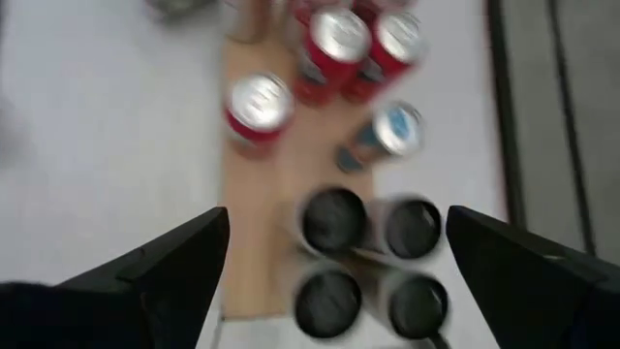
1. In the end effector frame, what up/down move lines me up with the red can at (259, 103)? I need it in mm. No need to be exact.
19 mm up.
2. Please say distance from gripper finger tip until the red canned beverage at (336, 42).
a. 348 mm b. 241 mm
b
3. Depth to the blue can at (388, 137), please.
a. 285 mm b. 748 mm c. 1213 mm d. 462 mm
a
4. Robot, how far forward along the tool axis is the red can at (259, 103) from your fingertips?
a. 330 mm b. 1105 mm c. 604 mm d. 180 mm
d
